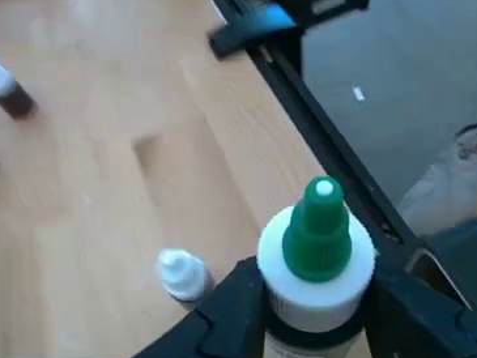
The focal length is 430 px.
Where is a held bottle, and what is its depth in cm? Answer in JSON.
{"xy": [316, 269], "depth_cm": 8.7}
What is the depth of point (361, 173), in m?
0.22
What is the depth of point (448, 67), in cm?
123.8
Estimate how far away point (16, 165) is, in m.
0.27
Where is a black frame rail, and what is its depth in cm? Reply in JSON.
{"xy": [293, 99], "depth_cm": 26.4}
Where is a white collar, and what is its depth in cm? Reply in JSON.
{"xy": [306, 298], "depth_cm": 8.8}
